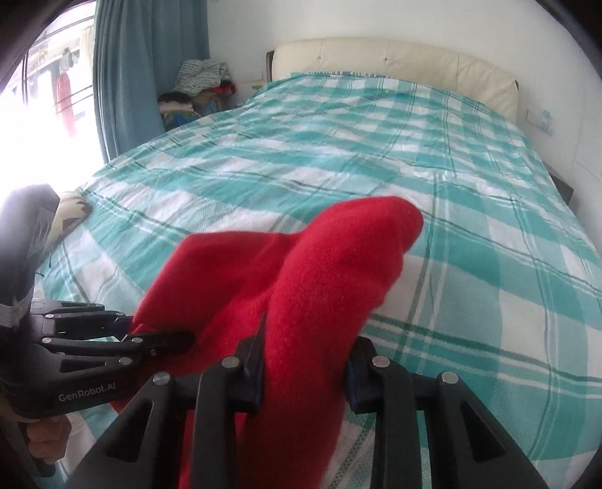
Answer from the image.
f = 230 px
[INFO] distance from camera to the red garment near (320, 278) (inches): 3.7
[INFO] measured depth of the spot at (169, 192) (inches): 15.0
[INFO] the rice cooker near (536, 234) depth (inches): Rice cooker not visible
